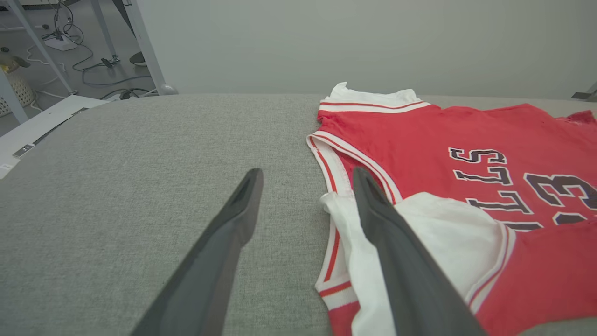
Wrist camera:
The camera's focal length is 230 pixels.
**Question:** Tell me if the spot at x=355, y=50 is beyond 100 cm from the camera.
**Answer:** Nope.

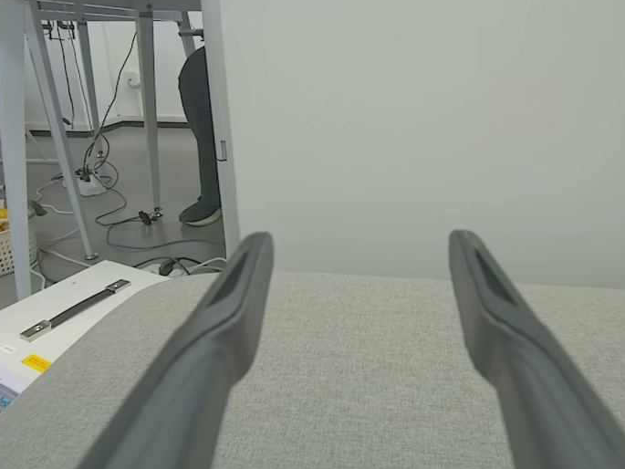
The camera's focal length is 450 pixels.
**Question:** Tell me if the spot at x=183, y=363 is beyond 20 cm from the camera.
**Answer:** Nope.

